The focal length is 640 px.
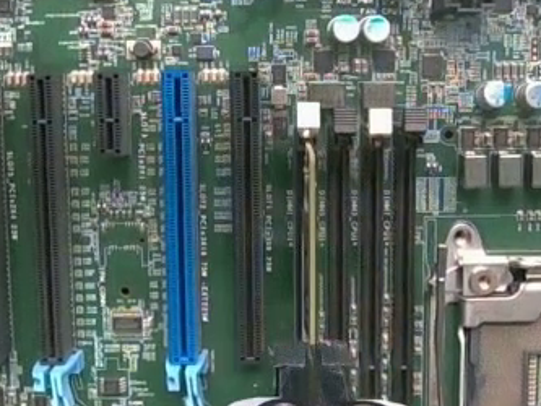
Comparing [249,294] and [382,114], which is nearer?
[382,114]

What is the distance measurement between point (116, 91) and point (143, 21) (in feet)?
0.081

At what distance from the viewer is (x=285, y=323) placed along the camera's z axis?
0.210m

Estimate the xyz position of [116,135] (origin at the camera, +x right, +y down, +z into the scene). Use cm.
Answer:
(-4.6, -2.0, 18.9)

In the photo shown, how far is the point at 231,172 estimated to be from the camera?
0.199m

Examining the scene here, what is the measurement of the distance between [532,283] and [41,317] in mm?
154

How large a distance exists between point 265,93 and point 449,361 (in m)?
0.104

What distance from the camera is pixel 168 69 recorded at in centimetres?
18.8

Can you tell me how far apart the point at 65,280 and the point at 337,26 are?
115mm

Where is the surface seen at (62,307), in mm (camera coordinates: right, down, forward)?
(-65, 33, 203)

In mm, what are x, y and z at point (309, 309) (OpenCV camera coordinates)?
(12, 34, 207)

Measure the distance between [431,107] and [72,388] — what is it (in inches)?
5.79

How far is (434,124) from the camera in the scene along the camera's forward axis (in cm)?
19.9

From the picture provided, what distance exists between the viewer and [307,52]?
196mm

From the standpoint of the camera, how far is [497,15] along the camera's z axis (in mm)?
194

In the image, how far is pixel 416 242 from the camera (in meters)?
0.205

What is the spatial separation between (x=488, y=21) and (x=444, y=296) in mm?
85

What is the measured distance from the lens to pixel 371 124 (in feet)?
0.589

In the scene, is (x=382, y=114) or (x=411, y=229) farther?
(x=411, y=229)

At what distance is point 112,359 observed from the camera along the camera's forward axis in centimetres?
21.3

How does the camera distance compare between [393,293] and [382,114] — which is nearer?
[382,114]
